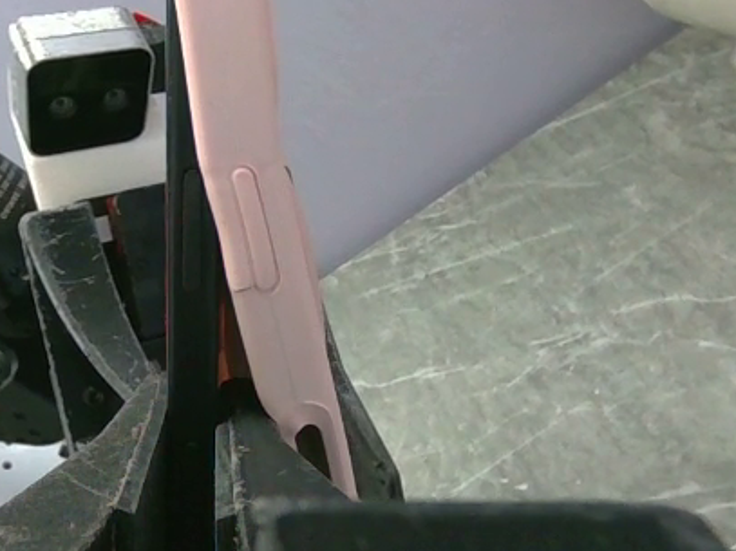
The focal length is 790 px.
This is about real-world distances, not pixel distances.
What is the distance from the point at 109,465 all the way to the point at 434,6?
60.6 cm

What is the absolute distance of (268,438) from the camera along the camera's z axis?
0.349ft

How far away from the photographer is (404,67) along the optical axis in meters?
0.669

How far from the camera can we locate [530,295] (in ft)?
1.900

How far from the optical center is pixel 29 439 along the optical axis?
0.373 meters

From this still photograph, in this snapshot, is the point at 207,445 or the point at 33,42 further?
the point at 33,42

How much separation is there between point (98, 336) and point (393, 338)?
0.427 m

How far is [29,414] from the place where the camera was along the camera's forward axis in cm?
35.5

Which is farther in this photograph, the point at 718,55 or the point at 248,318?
the point at 718,55

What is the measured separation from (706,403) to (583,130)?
0.919ft

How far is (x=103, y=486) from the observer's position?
0.086 m

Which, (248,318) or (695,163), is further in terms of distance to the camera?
(695,163)

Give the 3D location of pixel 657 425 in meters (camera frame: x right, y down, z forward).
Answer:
(0.154, 0.082, 0.457)

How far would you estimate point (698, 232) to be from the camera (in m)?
0.527

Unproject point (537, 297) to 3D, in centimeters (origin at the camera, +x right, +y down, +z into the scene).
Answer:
(11.4, 1.5, 57.2)

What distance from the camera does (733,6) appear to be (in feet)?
1.557

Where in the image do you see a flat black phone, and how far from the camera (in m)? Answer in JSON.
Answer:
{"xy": [181, 188], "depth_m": 0.112}

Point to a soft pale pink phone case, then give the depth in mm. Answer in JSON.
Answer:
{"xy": [243, 170], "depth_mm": 108}

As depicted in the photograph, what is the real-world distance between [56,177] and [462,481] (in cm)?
34.3
